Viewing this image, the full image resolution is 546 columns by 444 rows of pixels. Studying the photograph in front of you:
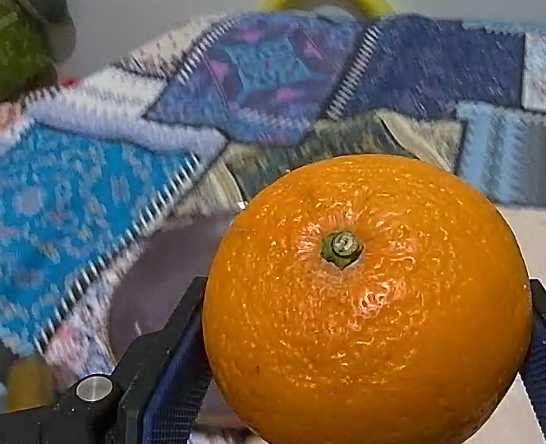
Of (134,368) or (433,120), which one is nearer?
(134,368)

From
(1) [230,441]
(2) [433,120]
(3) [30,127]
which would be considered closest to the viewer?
(1) [230,441]

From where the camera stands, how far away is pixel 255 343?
0.281ft

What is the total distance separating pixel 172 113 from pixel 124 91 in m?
0.088

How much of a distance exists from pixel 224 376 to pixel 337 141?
1.333ft

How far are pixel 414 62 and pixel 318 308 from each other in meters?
0.531

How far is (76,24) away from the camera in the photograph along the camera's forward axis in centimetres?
156.3

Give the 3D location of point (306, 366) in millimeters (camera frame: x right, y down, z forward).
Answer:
(5, 24, 81)

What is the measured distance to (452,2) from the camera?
1.212 metres

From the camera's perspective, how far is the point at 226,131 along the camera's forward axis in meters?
0.531

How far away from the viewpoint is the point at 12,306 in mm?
377

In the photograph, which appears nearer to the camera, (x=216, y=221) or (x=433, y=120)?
(x=216, y=221)

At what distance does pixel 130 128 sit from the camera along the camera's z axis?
55.1 cm

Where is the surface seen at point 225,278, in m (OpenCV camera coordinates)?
(-0.009, 0.011, 0.095)

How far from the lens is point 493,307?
0.265 ft

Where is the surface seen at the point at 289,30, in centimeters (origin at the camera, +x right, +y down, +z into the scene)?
(1.7, -25.6, 64.8)

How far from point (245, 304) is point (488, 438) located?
223mm

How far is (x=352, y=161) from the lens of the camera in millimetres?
100

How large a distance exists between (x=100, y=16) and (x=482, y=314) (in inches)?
67.31

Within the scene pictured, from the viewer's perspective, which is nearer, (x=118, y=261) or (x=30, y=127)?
(x=118, y=261)

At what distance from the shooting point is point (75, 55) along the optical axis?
5.408 ft

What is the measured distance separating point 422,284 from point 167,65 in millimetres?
592

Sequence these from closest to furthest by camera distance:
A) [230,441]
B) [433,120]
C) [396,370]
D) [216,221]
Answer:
[396,370] < [230,441] < [216,221] < [433,120]
